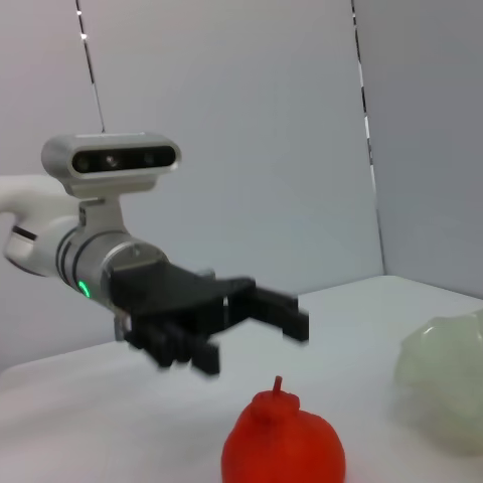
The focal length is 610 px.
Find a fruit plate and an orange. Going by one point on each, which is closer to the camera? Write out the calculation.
Fruit plate: pixel (482, 367), depth ≈ 55.7 cm
Orange: pixel (283, 443), depth ≈ 38.8 cm
Depths: 38.8 < 55.7
Closer to the camera: orange
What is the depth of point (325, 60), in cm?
94.1
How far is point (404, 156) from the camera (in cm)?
91.2
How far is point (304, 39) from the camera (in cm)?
92.4
